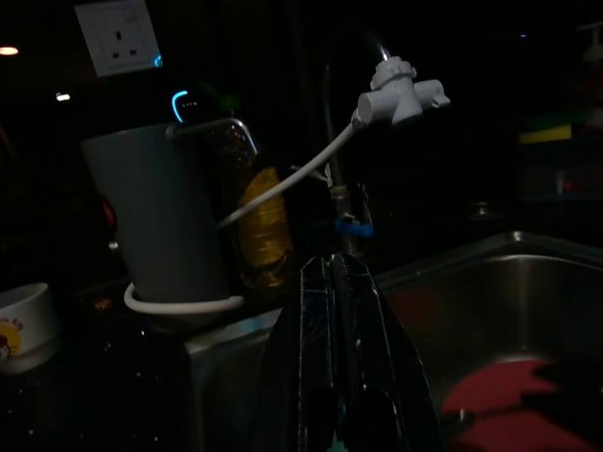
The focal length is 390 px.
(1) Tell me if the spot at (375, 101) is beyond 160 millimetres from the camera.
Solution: yes
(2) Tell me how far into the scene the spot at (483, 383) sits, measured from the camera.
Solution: approx. 486 millimetres
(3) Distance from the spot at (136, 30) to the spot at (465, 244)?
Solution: approx. 536 millimetres
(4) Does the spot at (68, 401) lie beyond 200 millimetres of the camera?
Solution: yes
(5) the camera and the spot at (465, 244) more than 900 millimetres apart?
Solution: no
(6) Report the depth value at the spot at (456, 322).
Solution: approx. 554 millimetres
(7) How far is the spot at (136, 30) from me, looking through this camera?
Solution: approx. 492 millimetres
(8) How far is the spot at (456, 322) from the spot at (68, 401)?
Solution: approx. 481 millimetres
